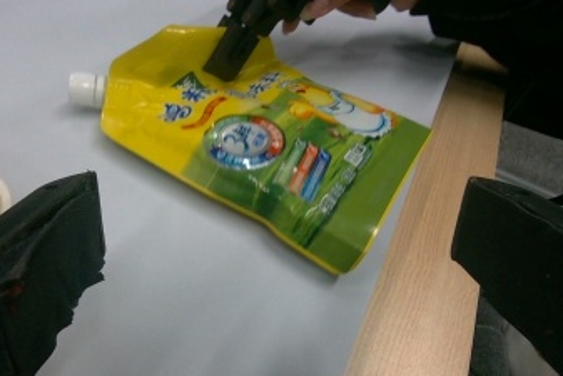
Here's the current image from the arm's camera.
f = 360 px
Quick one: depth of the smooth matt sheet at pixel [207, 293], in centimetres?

approximately 16 cm

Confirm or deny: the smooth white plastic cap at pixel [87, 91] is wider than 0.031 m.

no

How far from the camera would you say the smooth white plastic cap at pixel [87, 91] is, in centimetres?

approximately 22 cm

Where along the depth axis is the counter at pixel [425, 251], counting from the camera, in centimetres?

approximately 20 cm

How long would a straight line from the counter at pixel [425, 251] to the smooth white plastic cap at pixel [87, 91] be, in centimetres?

approximately 22 cm

